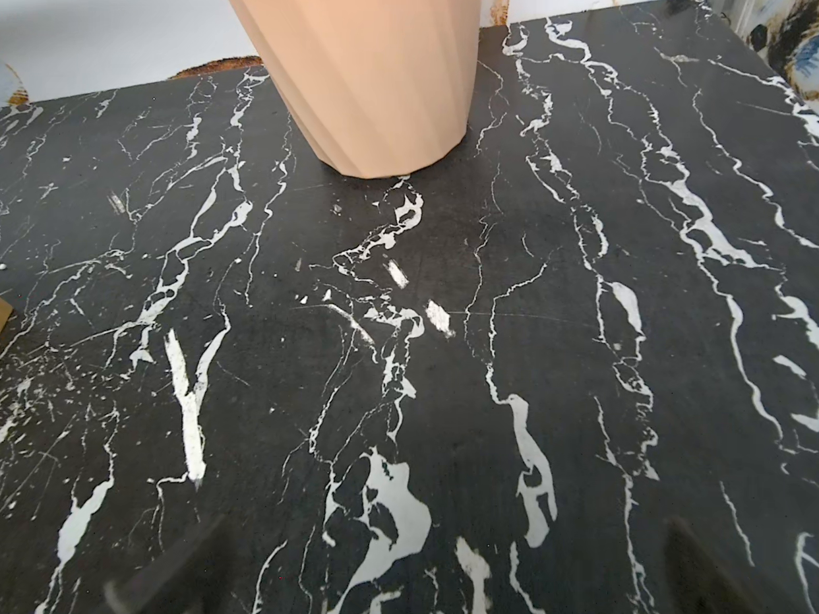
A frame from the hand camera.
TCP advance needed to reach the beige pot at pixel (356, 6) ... 15.3 cm
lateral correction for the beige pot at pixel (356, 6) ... left
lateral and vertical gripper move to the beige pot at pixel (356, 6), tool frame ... left 4.1 cm / up 10.2 cm
